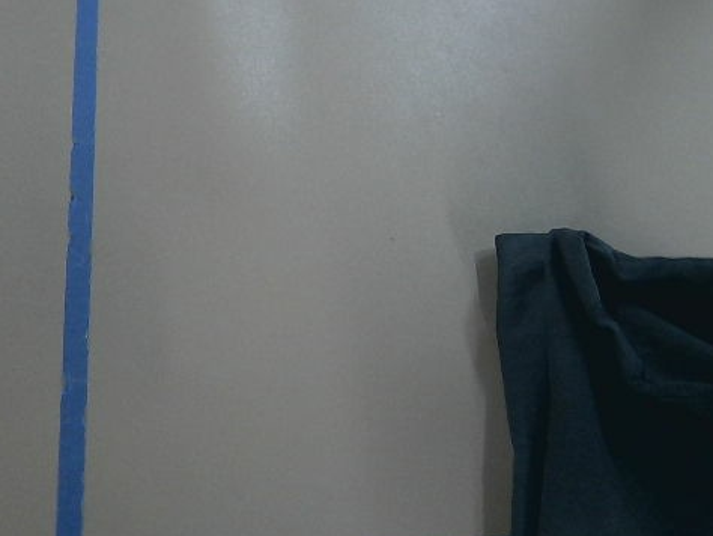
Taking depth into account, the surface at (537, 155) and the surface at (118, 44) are 219 millimeters apart.
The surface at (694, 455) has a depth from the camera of 332 millimeters.
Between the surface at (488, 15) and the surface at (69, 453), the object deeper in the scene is the surface at (488, 15).
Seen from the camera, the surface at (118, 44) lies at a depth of 334 millimeters.
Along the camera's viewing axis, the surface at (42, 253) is 303 millimeters out.
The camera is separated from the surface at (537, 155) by 368 millimeters.
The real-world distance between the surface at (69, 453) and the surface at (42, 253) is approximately 86 millimeters.
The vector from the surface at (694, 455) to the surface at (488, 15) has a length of 248 millimeters.
